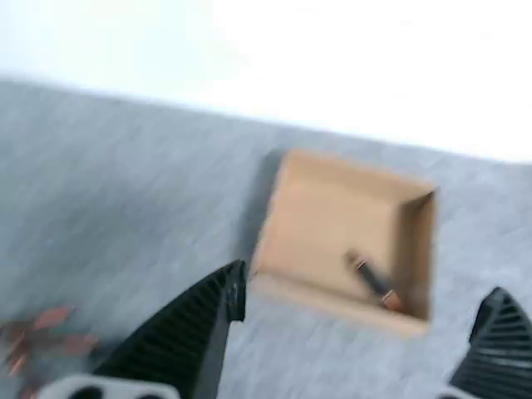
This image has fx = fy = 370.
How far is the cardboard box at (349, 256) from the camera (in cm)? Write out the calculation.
Real size: about 15.1 cm
Opposite edges: (334, 312), (375, 169)
Size in pixels = sqrt((375 - 334)^2 + (312 - 169)^2) = 149 px
Distance from the camera = focal length * real size / size in pixels = 370 * 15.1 / 149 = 37.5 cm
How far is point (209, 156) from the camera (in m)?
0.44
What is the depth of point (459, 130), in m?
0.46
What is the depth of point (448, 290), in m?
0.38
